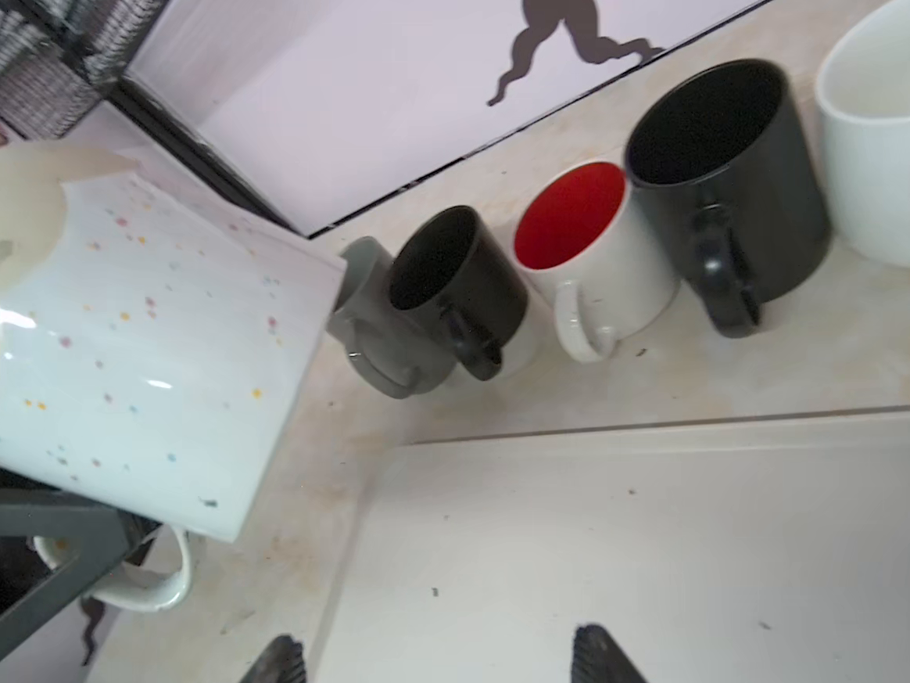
**Question:** For an observer way out past the grey mug at pixel (397,358) and the black mug at pixel (694,195), facing the camera, which would be the foreground object, the grey mug at pixel (397,358) or the black mug at pixel (694,195)?
(1) the grey mug
(2) the black mug
**Answer:** (1)

**Question:** If you cut the photo vertically between the grey mug at pixel (397,358) and the black mug at pixel (694,195), would the black mug at pixel (694,195) be on the left-hand piece?
(1) no
(2) yes
**Answer:** (1)

**Question:** In a horizontally flipped print of this photo, which half, right or left, should you tell a friend to check for the black mug at pixel (694,195)?
(1) left
(2) right
**Answer:** (1)

**Question:** Does reaching the grey mug at pixel (397,358) with the camera take a longer move than reaching the black mug at pixel (694,195)?
(1) no
(2) yes
**Answer:** (2)

